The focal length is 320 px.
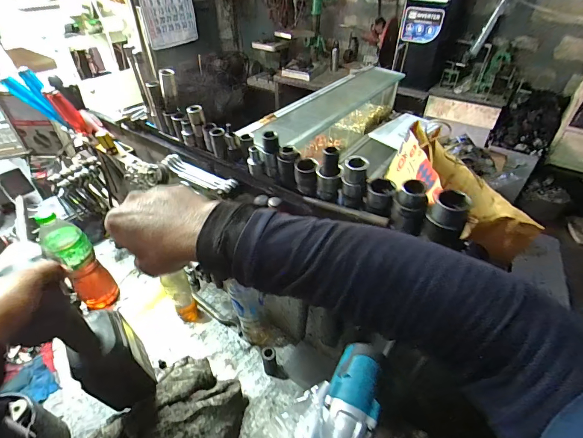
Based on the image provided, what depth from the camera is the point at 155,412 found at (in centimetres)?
51.6

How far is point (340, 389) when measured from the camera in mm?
354

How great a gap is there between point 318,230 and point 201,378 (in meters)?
0.469

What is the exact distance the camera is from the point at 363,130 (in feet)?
3.051

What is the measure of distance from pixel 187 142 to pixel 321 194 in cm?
24.8

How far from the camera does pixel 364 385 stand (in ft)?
1.147

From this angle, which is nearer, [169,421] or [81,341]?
[81,341]

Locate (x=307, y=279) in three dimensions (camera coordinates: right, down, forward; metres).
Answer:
(0.012, 0.046, 0.238)

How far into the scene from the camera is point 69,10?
3.908 feet

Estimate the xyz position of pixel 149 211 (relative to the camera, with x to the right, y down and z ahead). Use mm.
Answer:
(-126, -6, 283)

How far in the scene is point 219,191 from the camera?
0.473 m

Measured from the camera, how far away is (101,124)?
0.669 meters

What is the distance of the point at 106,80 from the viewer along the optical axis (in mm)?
1222

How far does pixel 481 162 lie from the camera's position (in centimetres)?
127.8

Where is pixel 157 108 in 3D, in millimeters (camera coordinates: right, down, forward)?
(-218, -179, 516)

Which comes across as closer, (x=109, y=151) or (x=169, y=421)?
(x=169, y=421)

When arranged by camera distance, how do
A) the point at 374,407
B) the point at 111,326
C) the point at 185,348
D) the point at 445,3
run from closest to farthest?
the point at 374,407 < the point at 111,326 < the point at 185,348 < the point at 445,3

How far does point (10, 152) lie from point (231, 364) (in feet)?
3.304

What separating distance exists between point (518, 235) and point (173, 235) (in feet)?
1.646

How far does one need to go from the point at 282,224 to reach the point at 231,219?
43mm

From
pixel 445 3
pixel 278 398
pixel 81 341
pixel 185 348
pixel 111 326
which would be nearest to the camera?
pixel 81 341

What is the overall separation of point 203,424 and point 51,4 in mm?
1575

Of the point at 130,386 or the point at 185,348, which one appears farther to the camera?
the point at 185,348
